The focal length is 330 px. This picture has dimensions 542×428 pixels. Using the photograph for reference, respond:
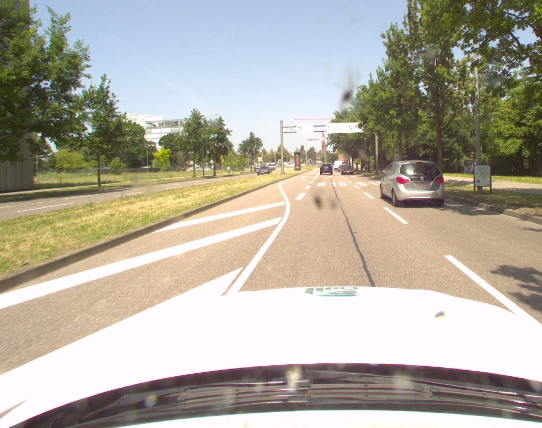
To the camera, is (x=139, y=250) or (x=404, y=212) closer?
(x=139, y=250)

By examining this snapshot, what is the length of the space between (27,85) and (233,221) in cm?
2131

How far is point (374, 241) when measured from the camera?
6.43 meters

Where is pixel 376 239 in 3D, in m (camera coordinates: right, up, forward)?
(2.11, -0.50, 6.50)

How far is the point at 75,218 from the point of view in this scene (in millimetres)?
10045

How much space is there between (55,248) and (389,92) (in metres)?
24.7

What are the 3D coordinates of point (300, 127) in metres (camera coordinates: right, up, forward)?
(3.92, 10.98, 42.17)

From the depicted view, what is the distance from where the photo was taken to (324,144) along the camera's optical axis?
69372 millimetres

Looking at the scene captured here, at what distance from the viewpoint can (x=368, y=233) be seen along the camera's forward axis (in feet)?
23.4

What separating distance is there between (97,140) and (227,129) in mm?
32999

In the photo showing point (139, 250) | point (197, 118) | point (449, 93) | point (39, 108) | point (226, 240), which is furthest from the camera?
point (197, 118)

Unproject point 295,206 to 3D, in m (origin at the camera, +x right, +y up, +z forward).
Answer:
(0.99, 0.29, 12.25)

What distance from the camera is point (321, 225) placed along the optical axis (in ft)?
26.8

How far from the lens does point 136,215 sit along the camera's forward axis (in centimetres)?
1001

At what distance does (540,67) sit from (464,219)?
4578 mm

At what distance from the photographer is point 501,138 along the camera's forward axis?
27.1 meters

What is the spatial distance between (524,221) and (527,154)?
916 inches

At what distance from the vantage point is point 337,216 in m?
9.60

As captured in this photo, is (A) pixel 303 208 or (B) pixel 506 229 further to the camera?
(A) pixel 303 208

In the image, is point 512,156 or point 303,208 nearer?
point 303,208

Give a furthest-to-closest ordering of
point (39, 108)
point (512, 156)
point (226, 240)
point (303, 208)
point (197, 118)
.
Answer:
point (197, 118) → point (512, 156) → point (39, 108) → point (303, 208) → point (226, 240)

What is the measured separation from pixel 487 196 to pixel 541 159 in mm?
20007

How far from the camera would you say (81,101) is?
2473 cm
